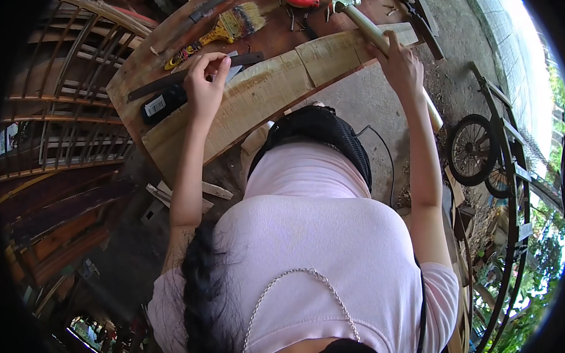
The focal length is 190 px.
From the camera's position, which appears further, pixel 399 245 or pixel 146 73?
pixel 146 73

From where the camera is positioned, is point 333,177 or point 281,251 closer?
point 281,251

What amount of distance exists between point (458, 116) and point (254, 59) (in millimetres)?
1933

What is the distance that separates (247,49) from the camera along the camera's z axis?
0.286m

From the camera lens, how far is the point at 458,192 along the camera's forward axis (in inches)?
53.47

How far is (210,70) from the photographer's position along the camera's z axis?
0.280 m

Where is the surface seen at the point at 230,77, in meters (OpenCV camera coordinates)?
(-0.091, -0.172, 0.292)

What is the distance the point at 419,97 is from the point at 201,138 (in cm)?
36.0

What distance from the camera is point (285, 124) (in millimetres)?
360

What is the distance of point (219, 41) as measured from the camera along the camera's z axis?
0.273 meters

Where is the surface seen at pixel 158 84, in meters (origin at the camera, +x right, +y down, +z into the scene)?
(-0.248, -0.181, 0.287)

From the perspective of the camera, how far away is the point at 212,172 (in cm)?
126.4

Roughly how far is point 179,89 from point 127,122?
0.165 metres

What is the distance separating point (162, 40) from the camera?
0.231 m

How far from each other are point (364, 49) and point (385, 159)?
1.307 metres

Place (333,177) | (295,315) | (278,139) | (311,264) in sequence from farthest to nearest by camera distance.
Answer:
1. (278,139)
2. (333,177)
3. (311,264)
4. (295,315)

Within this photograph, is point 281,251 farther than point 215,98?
No

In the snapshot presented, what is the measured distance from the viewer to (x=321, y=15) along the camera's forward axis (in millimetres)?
260

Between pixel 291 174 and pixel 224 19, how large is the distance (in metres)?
0.311

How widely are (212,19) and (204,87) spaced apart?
6.52 inches

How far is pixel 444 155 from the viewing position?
1298 millimetres

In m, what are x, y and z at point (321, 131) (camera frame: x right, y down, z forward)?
(0.079, -0.091, 0.370)

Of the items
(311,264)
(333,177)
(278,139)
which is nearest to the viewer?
(311,264)
